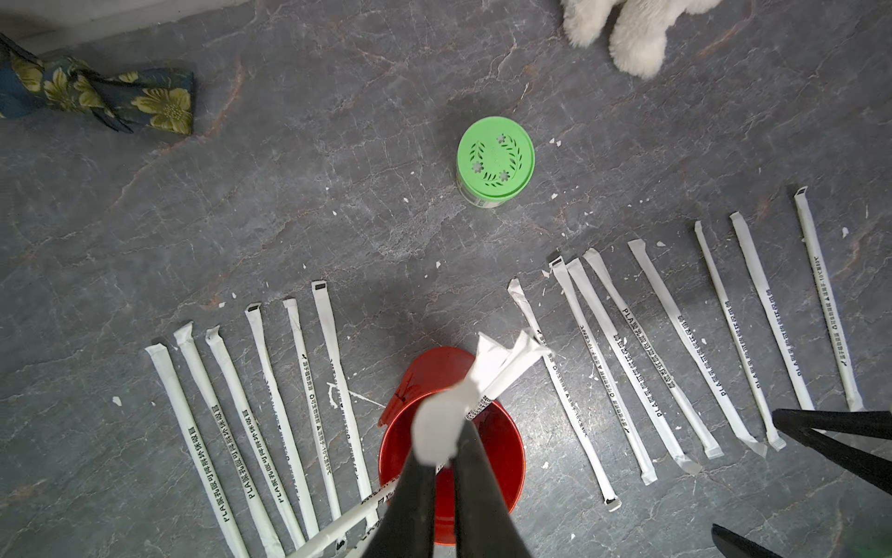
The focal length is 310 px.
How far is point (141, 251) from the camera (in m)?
0.30
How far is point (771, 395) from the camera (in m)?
0.33
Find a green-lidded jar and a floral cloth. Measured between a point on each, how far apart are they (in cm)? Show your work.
Green-lidded jar: pixel (497, 157), depth ≈ 27.0 cm
Floral cloth: pixel (147, 97), depth ≈ 28.4 cm
Offset in the image plane ≈ 32.1 cm
Depth offset = 28.4 - 27.0 = 1.4 cm
Distance = √(offset in the image plane² + depth offset²) = √(32.1² + 1.4²) = 32.1 cm
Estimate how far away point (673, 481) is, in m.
0.32
